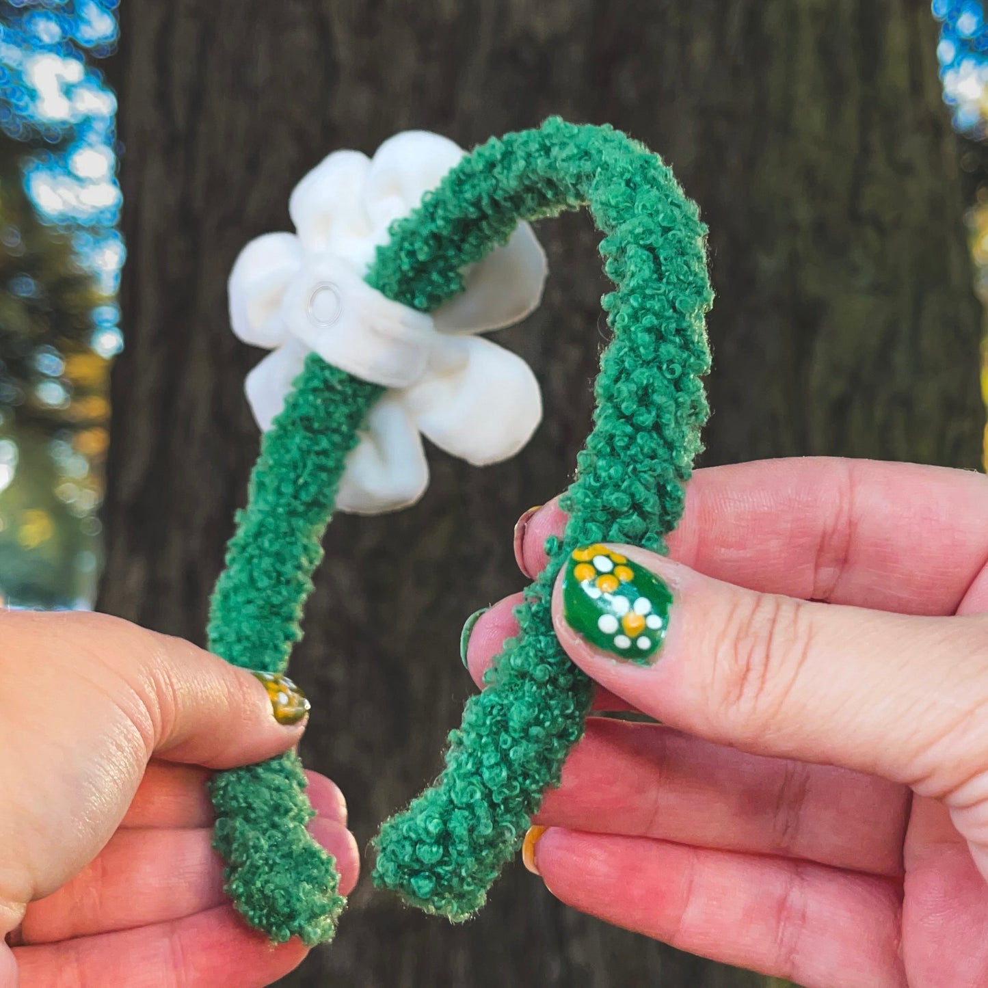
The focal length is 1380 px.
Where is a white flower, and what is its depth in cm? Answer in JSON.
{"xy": [383, 329], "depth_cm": 23.2}
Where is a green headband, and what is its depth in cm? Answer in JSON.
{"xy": [594, 503], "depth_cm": 19.4}
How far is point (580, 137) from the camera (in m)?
0.207
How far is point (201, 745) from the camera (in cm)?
22.2
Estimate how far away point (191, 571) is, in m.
0.331
